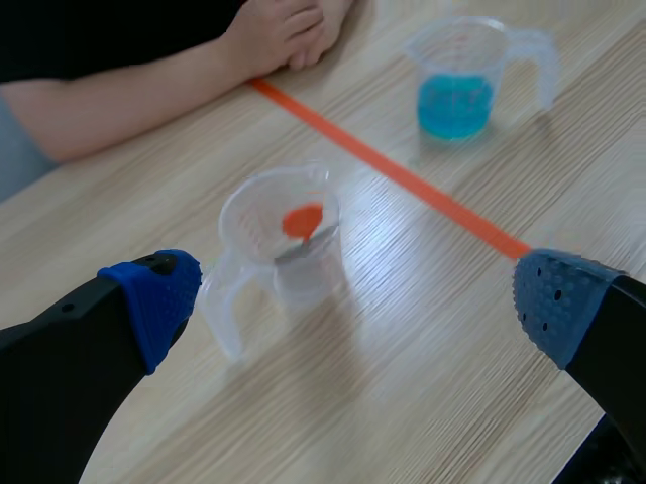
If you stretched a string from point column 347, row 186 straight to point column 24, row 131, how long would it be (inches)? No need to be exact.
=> 16 inches
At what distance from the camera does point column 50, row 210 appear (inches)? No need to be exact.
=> 18 inches
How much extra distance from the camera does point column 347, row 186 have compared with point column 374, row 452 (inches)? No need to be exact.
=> 5 inches
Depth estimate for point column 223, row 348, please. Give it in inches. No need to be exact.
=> 13 inches
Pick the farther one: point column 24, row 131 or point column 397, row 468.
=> point column 24, row 131
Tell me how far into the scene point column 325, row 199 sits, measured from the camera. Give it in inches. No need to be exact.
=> 12 inches
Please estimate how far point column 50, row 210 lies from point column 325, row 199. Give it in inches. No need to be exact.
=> 14 inches
